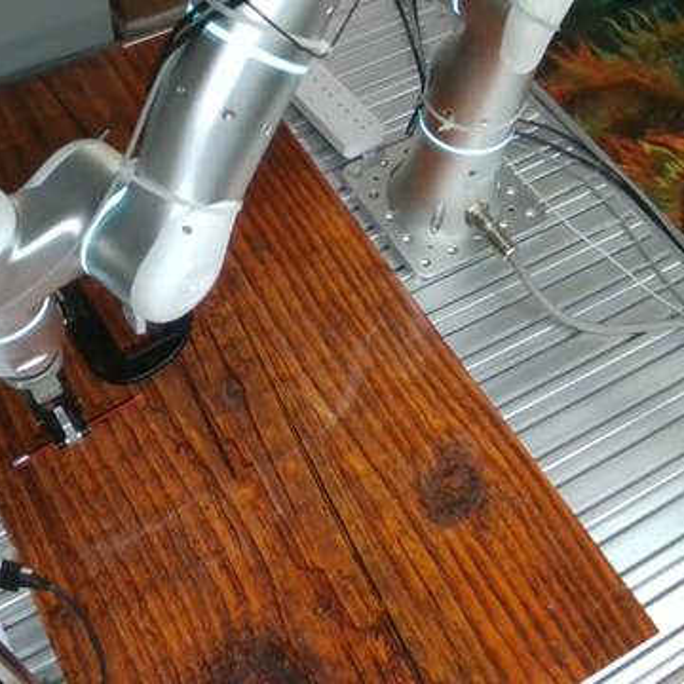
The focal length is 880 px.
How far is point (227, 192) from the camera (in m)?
0.685
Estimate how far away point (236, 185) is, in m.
0.687
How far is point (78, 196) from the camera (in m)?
0.709
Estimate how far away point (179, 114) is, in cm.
65.4
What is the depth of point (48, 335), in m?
0.811
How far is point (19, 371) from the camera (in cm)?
82.1
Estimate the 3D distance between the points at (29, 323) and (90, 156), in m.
0.156
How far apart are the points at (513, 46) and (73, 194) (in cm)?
53.1
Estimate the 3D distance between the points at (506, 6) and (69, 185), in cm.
50.7
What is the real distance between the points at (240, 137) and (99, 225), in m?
0.140
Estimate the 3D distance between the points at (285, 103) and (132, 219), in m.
0.151
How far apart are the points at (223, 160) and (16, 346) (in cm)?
26.8
